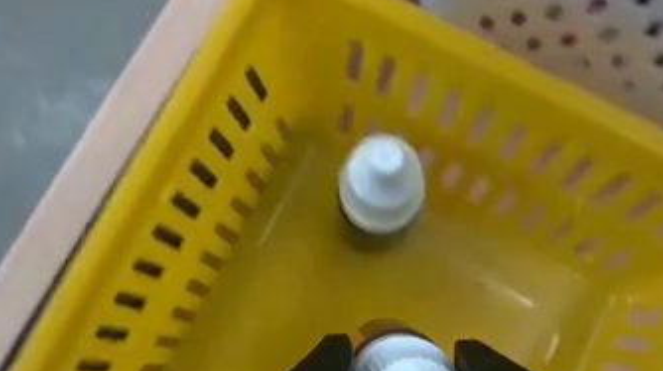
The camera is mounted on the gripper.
> With respect to the picture, does the white cap located at x=382, y=175 head down or up to reach the yellow bin located at x=602, y=252?
down
> Does the width of the white cap located at x=382, y=175 fall short of 40 millimetres? Yes or no?
yes
> Which horizontal direction does the white cap located at x=382, y=175 take toward the yellow bin located at x=602, y=252 in this image, right or left?
right
